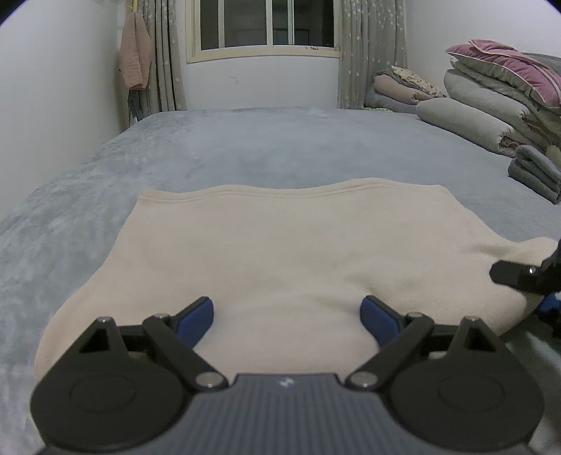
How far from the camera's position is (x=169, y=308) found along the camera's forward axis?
0.15m

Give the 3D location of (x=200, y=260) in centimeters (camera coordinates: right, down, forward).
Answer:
(-6.6, 1.4, 19.0)

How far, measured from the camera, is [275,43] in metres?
1.94

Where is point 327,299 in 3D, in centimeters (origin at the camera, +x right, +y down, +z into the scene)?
(2.4, 3.4, 15.2)

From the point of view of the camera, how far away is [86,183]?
370mm

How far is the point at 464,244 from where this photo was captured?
0.636 feet

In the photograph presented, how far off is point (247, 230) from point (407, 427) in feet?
0.65

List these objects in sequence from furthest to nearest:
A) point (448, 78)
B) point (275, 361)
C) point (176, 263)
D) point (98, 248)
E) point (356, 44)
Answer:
point (356, 44), point (448, 78), point (98, 248), point (176, 263), point (275, 361)

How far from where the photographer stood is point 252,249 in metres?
0.20

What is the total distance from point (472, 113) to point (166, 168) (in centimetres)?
110.8

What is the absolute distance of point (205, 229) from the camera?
22.1cm

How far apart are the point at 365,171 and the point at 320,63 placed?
2233mm

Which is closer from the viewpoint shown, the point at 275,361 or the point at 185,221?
the point at 275,361

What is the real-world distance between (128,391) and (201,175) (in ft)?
1.18

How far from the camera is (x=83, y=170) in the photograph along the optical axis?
1.458ft

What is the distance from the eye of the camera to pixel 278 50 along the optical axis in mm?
1906

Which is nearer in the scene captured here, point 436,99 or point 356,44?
point 436,99

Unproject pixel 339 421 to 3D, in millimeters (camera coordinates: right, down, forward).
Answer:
(12, 40, 47)

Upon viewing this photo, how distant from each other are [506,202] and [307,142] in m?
0.41

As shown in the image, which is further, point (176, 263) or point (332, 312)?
point (176, 263)

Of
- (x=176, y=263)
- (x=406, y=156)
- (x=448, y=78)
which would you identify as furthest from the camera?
(x=448, y=78)

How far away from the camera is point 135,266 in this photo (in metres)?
0.18

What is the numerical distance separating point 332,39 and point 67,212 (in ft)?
8.96
